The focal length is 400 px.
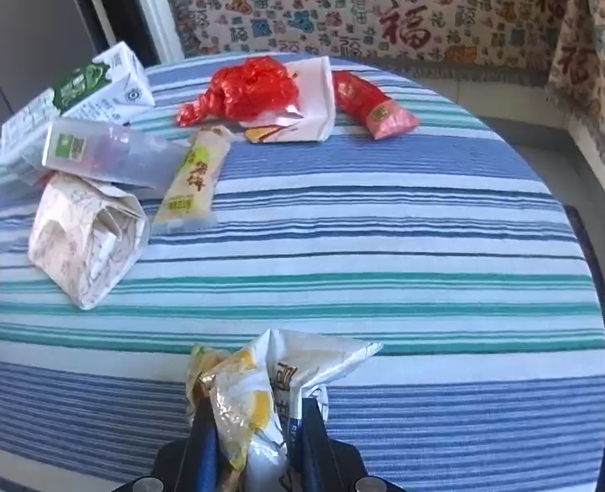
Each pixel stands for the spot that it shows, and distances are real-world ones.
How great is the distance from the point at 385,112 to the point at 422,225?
9.7 cm

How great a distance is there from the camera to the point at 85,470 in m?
0.137

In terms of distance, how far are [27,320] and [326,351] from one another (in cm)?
18.9

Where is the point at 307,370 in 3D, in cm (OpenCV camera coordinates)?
(0.2, 3.5, 11.1)

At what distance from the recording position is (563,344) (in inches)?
6.58

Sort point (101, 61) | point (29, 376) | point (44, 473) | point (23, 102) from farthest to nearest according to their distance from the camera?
point (23, 102) → point (101, 61) → point (29, 376) → point (44, 473)

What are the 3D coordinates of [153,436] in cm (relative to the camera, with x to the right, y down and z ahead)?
(-6.3, 8.0, 14.9)

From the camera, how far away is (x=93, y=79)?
0.224m

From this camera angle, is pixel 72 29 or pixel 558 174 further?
pixel 558 174

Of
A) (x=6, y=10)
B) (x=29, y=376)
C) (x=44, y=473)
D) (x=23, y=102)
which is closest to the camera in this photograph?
(x=44, y=473)

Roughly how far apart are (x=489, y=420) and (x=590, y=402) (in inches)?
2.32

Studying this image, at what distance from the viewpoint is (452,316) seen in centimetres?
18.3

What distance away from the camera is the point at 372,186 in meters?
0.252

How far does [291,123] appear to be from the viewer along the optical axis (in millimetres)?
298

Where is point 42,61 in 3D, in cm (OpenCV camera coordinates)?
(-69.1, -55.3, 86.8)

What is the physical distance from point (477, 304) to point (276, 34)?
0.890 meters

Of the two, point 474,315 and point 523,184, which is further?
point 523,184

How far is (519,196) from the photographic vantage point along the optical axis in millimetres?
241

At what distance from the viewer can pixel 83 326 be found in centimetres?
19.2

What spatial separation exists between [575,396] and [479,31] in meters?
0.918

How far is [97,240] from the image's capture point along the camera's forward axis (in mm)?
191

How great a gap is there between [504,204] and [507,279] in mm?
63
